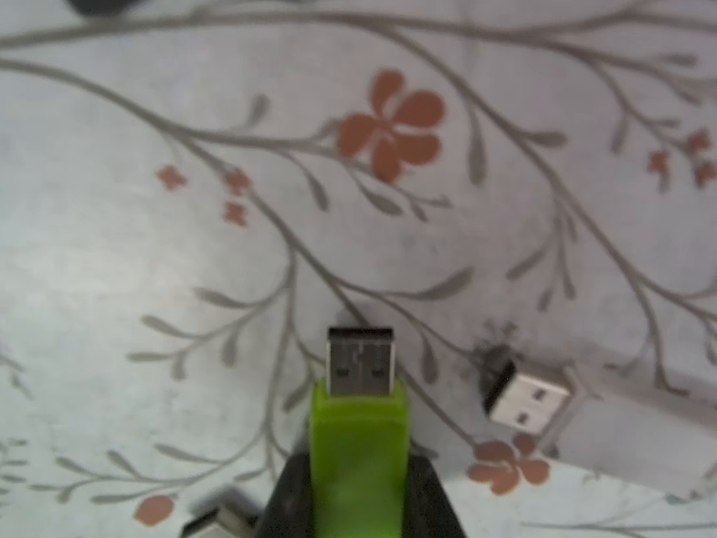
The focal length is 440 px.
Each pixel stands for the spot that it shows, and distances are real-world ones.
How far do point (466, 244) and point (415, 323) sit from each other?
17mm

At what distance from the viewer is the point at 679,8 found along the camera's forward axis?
0.06 meters

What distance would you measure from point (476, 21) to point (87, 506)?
0.12m

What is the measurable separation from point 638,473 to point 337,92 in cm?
9.3

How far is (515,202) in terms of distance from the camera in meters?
0.07

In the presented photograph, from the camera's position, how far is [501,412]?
0.284 feet

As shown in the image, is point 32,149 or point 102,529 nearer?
point 32,149

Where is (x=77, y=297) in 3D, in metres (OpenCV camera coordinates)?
(-0.049, 0.004, 0.077)

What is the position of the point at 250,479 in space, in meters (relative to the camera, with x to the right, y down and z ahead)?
(-0.024, 0.042, 0.100)

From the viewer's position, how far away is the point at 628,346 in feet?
0.29

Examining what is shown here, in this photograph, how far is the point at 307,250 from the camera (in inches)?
2.93

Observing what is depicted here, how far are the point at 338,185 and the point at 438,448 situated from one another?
0.06 meters

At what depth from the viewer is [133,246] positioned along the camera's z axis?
0.07 meters

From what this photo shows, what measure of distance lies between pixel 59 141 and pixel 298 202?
0.04m

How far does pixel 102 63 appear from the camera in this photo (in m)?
0.06

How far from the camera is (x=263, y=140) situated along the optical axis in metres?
0.07

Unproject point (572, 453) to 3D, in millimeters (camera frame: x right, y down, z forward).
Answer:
(42, 33, 90)

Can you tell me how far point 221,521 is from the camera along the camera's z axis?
0.10 metres

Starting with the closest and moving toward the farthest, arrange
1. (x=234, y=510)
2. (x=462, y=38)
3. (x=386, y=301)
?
1. (x=462, y=38)
2. (x=386, y=301)
3. (x=234, y=510)

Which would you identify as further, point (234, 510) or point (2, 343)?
point (234, 510)

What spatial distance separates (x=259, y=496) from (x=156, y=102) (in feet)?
0.27

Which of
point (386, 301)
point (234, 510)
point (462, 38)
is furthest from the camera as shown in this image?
point (234, 510)
